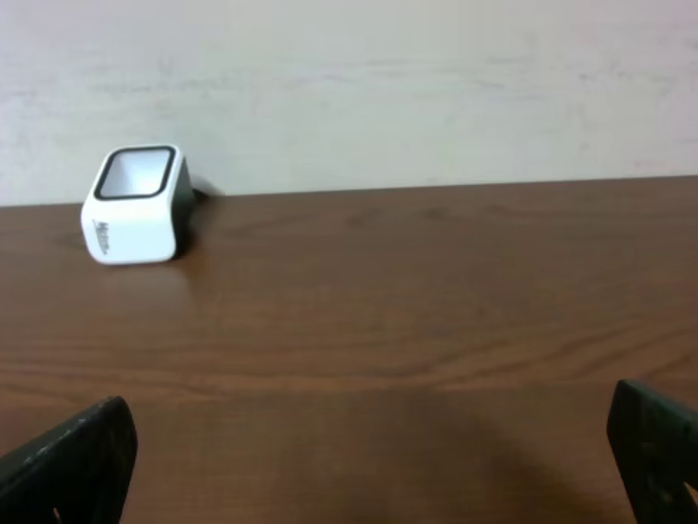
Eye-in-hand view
Pixel (317, 50) is at a depth of 52.3 cm.
Taking depth into account, pixel (173, 240) and pixel (649, 412) are 45.0 cm apart.
The distance between the camera and pixel (684, 85) comes out to 53.7 cm.
The estimated depth of pixel (44, 339) from the camera is 38.8 cm.
Checking pixel (173, 240) against pixel (649, 412), the one with less depth is pixel (649, 412).
distance from pixel (44, 339) to pixel (317, 50) is roughly 39.1 cm
